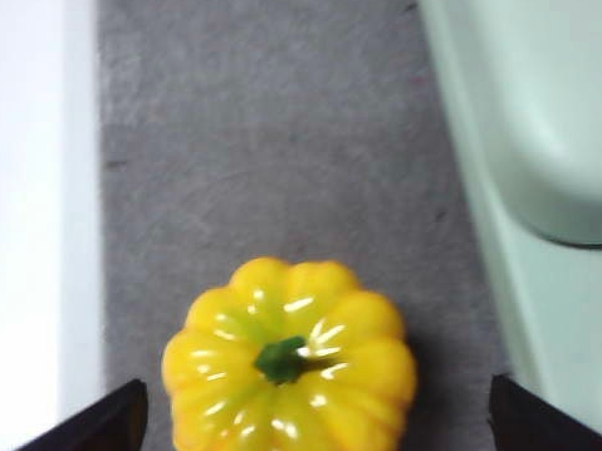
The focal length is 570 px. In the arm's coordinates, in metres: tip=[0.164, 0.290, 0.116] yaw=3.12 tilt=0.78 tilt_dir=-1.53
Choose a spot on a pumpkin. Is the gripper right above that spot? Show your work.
Pumpkin: at (289, 382)
Spot straight below the gripper: (328, 420)
Error right in the image ≈ -0.011 m
Error up in the image ≈ 0.012 m
Image right, in the arm's axes = (cos(yaw), sin(yaw)) = (cos(3.12), sin(3.12)) = (-1.000, 0.022)
Image up, in the arm's axes = (-sin(yaw), cos(yaw)) = (-0.022, -1.000)
Move = error right × image right + error up × image up = -0.011 × (-1.000, 0.022) + 0.012 × (-0.022, -1.000) = (0.011, -0.012) m
Target = tip + move = (0.164, 0.290) + (0.011, -0.012) = (0.175, 0.278) m
Length of the move = √(0.011² + (-0.012)²) = 0.016 m
Lined up (within 0.02 m)? 0.016 < 0.02, so yes
